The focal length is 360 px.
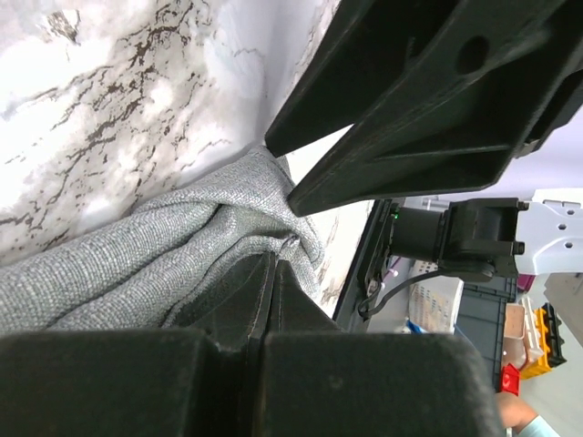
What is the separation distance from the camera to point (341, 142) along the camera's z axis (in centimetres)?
12.1

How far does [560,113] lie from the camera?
11.8 cm

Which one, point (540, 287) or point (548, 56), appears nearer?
point (548, 56)

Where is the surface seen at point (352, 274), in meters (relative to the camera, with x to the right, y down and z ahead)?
(0.058, 0.052, 0.356)

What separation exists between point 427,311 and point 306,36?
0.749 m

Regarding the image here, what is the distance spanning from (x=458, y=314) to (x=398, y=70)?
248.2 centimetres

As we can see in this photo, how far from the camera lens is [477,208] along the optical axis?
37.8 cm

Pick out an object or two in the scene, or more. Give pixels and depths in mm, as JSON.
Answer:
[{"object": "napkin", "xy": [137, 255], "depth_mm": 96}]

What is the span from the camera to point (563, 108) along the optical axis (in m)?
0.116

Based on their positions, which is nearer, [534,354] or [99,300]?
[99,300]

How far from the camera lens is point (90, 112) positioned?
0.090 metres

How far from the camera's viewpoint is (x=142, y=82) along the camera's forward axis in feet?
0.337

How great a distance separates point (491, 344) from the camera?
2.140m

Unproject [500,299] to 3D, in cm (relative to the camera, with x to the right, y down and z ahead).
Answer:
(134.7, 50.3, 230.5)

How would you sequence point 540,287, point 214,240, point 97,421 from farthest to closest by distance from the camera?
point 540,287 → point 214,240 → point 97,421

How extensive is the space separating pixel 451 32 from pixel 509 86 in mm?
32

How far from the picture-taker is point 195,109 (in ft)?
0.405

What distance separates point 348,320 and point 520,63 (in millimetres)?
304
